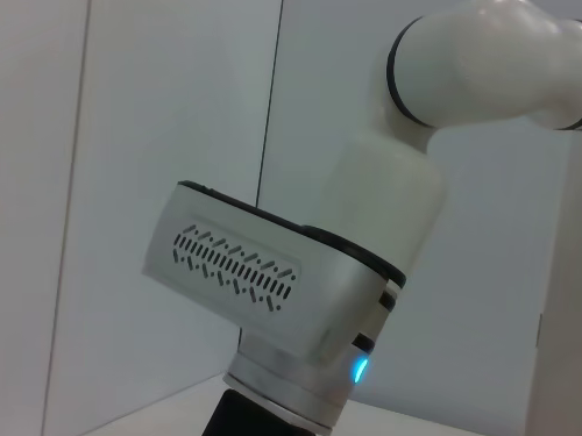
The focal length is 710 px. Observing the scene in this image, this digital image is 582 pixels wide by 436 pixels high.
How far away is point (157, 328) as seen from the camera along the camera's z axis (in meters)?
0.783

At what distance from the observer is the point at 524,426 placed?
871 mm

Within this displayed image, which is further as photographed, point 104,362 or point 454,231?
point 454,231

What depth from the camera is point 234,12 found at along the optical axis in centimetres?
84.6

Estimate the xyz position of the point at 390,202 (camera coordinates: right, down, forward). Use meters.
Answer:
(0.048, -0.007, 0.344)

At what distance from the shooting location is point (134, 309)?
73.6cm

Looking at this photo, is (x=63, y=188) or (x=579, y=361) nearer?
(x=63, y=188)

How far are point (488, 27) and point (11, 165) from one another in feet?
1.242

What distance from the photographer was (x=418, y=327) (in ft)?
2.967

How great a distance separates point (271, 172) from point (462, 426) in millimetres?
407

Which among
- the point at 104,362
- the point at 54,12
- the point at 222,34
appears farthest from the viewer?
the point at 222,34

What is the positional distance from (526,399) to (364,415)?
0.196 metres

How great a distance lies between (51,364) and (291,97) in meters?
0.491

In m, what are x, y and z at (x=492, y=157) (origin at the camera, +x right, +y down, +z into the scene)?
(0.248, -0.074, 0.881)

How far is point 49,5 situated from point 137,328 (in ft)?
1.118

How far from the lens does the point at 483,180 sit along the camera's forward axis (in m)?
0.884

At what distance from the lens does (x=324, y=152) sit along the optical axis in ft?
3.099

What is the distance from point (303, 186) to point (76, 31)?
421mm

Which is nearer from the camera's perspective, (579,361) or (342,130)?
(342,130)

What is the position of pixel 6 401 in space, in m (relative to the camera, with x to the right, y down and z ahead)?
(-0.235, 0.152, 0.585)

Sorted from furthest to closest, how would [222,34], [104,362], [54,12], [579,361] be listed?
1. [579,361]
2. [222,34]
3. [104,362]
4. [54,12]

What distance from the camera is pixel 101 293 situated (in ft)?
2.234

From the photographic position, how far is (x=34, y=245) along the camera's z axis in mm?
587
